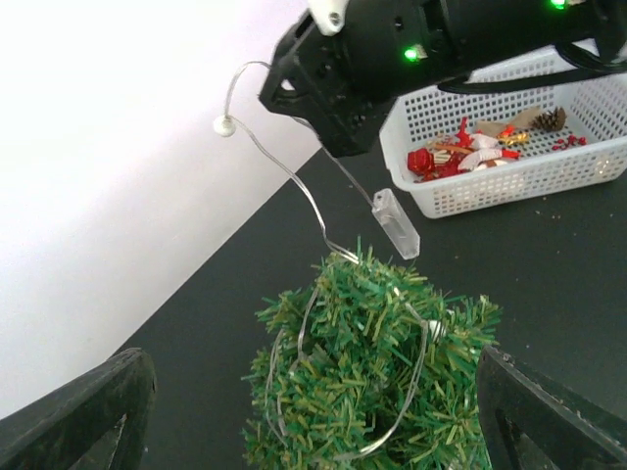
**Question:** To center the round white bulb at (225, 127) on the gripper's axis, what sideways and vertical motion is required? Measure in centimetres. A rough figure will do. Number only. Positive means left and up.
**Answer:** [7, 2]

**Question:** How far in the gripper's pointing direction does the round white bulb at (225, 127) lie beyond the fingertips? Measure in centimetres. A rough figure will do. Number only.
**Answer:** 22

